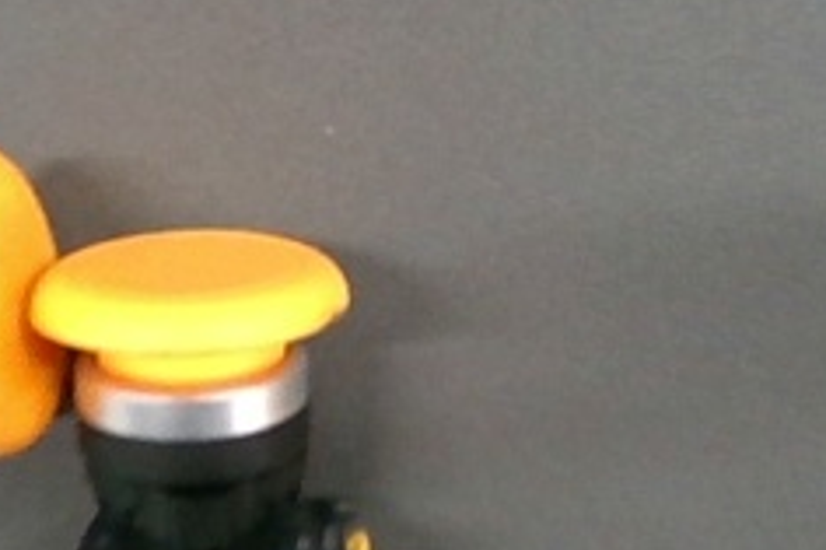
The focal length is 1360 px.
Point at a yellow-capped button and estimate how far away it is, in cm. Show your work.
Location: (176, 310)
Endpoints: (33, 308), (344, 308)
Apparent size = 344 - 33 = 311 px
True size ≈ 3.7 cm
Depth = focal length * true size / apparent size = 1360 * 3.7 / 311 = 16.2 cm
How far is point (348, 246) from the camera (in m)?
0.184
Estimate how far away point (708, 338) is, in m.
0.183
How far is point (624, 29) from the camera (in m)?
0.176
